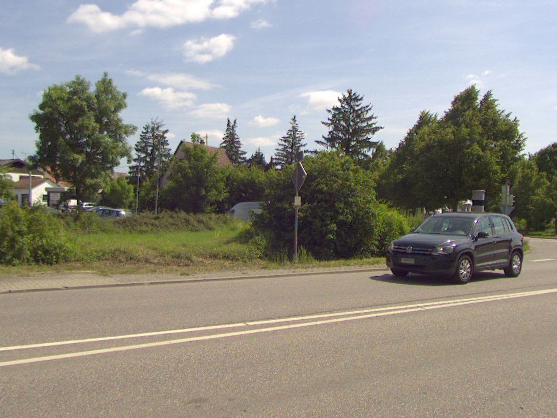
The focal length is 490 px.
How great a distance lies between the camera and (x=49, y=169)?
958 inches

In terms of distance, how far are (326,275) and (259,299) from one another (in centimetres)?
383

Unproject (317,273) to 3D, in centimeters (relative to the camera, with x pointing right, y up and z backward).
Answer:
(92, -151, -1225)

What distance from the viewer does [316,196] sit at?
2103cm

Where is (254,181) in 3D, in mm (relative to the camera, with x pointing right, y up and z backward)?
(-2642, 2722, -50668)

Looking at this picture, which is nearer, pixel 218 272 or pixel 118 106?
pixel 218 272

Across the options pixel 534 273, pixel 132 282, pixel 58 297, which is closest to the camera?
pixel 58 297

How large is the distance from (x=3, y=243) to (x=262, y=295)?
8.77 meters

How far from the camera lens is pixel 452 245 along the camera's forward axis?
12.1 meters

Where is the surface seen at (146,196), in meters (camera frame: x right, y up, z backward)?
(-15.83, 1.42, -57.42)

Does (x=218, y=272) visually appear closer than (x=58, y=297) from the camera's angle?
No

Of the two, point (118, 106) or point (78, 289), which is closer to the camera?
point (78, 289)

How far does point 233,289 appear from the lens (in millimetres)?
9315

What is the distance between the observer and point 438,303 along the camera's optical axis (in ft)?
28.3

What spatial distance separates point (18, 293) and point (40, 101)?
18.3 m

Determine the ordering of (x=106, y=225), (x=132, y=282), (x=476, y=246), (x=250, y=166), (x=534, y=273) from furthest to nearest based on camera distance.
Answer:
(x=250, y=166)
(x=106, y=225)
(x=534, y=273)
(x=476, y=246)
(x=132, y=282)

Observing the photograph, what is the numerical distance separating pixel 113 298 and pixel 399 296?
16.8 ft

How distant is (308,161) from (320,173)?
0.69 meters

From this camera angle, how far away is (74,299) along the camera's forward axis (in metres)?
7.69

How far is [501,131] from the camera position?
34.7m

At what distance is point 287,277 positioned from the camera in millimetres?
11523

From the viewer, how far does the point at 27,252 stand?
536 inches

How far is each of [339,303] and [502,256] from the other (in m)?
7.02
